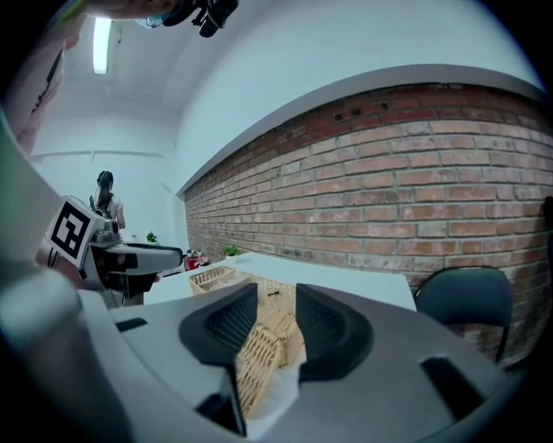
ok so the point at (174, 190) and the point at (346, 227), which one is further away from the camera in this shot
A: the point at (174, 190) B: the point at (346, 227)
Answer:
A
ok so the point at (370, 248) and the point at (297, 238), which one is further away from the camera in this shot
A: the point at (297, 238) B: the point at (370, 248)
Answer:
A
ok so the point at (247, 318) and the point at (254, 120), which one is further away from the camera in this shot
A: the point at (254, 120) B: the point at (247, 318)
Answer:
A
camera to the point at (353, 201) distance pls
A: 76.7 cm B: 43.2 cm C: 136.2 cm
Answer:
B
Distance between the point at (353, 201) and the point at (254, 120) please
A: 29.8 cm B: 8.3 cm C: 56.5 cm D: 15.7 cm
Answer:
C
What distance separates the point at (346, 227) from the point at (247, 318)?
A: 100.4 cm B: 214.9 cm C: 46.9 cm D: 459.7 cm
Answer:
C
